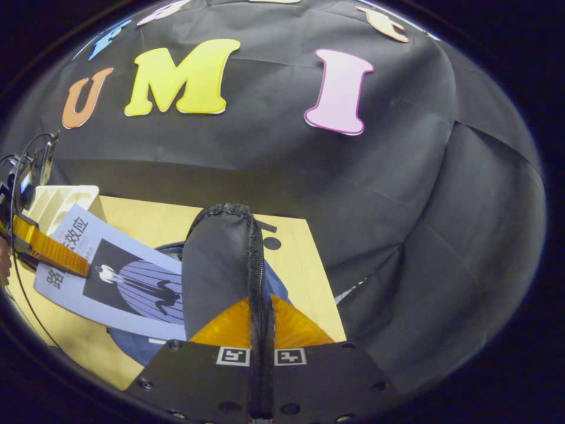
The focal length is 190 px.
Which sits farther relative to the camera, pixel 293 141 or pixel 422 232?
pixel 422 232

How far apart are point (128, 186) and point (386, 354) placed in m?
1.297

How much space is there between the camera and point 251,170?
1.794ft

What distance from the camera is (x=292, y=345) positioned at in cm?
7.3

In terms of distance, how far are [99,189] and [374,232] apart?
3.696ft

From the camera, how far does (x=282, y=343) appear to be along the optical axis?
7.5cm

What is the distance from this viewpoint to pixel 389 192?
1.905ft

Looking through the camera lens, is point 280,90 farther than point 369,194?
No

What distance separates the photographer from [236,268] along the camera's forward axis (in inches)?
5.38

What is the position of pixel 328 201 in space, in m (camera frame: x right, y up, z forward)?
(0.150, 0.041, 0.622)

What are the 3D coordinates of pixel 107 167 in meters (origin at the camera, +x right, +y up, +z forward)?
(-0.632, 0.215, 0.480)

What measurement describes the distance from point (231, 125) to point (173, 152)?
0.196 m

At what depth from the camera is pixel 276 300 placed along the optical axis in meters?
0.127

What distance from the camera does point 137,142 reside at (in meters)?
0.456

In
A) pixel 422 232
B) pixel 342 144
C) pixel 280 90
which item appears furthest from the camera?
pixel 422 232

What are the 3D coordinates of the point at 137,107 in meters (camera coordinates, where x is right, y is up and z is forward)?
(-0.430, 0.396, 0.393)

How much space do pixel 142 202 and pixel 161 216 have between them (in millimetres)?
143

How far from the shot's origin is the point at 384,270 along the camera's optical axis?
28.17 inches

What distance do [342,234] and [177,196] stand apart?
0.608m

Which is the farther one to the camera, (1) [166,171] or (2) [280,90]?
(1) [166,171]

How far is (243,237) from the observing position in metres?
0.150

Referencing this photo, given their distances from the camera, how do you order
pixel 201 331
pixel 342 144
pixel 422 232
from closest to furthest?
pixel 201 331, pixel 342 144, pixel 422 232

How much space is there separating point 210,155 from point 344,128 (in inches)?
15.06
